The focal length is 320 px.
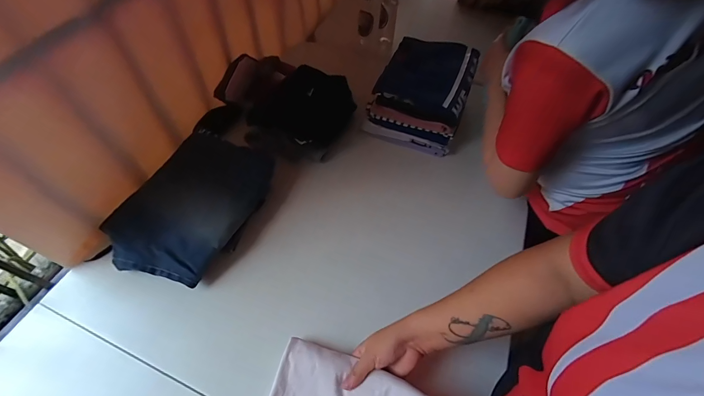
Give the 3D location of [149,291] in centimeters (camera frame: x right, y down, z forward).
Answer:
(-33.9, 15.7, 54.0)

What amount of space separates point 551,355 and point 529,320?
0.292 feet

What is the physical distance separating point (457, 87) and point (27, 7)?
0.701 m

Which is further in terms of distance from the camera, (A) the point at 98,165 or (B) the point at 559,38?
(A) the point at 98,165

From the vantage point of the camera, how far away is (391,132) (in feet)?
2.480

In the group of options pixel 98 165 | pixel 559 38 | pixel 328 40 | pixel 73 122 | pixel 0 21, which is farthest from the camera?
pixel 328 40

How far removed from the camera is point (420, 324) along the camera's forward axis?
438 mm

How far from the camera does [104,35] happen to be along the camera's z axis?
50.9cm

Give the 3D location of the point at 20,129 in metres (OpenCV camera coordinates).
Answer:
(-0.466, -0.097, 0.453)

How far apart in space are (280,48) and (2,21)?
0.712m

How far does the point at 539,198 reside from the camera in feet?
2.008

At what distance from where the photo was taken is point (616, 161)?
1.582 feet

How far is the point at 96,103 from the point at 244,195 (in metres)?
0.278

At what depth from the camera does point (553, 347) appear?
0.291m

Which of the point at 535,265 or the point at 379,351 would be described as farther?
the point at 379,351

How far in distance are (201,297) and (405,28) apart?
1.349 meters

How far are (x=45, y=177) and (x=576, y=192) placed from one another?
0.851 meters

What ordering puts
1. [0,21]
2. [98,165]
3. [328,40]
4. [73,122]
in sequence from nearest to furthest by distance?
[0,21]
[73,122]
[98,165]
[328,40]

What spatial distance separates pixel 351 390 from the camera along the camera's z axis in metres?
0.446

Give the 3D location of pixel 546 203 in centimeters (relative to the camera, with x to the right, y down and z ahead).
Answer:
(36.4, 1.1, 60.3)

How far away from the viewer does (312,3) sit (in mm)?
1068

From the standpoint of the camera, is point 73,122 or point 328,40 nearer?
point 73,122

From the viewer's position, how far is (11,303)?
1.869 ft
